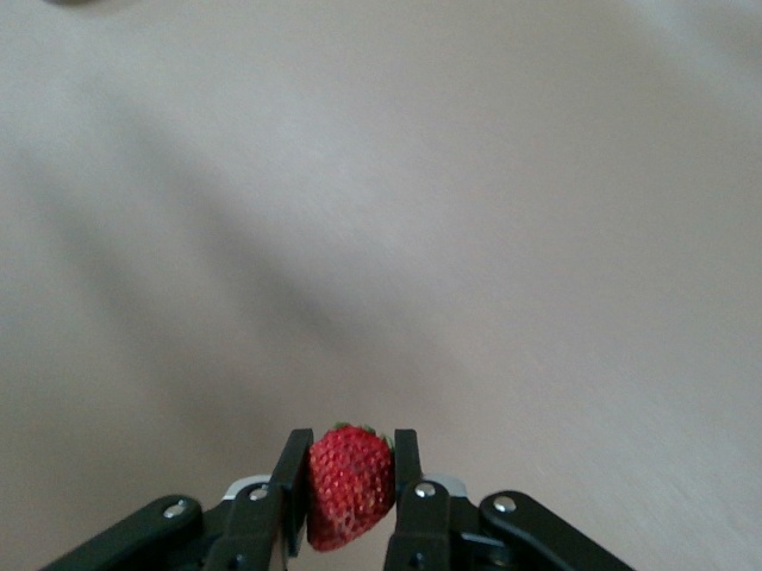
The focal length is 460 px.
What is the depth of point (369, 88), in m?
0.359
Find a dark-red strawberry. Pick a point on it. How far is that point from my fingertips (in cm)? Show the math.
Where the fingertips would meet: at (353, 455), depth ~ 16.4 cm
Dark-red strawberry: at (349, 482), depth ~ 13.5 cm
Forward = object depth - fingertip depth = 13.5 - 16.4 = -2.9 cm
Right of the fingertips ~ 0.1 cm
Down from the fingertips ~ -0.2 cm
Total distance = sqrt(forward**2 + right**2 + down**2) = sqrt((-2.9)**2 + 0.1**2 + (-0.2)**2) = 2.9 cm
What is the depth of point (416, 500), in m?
0.114
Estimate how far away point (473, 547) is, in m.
0.105
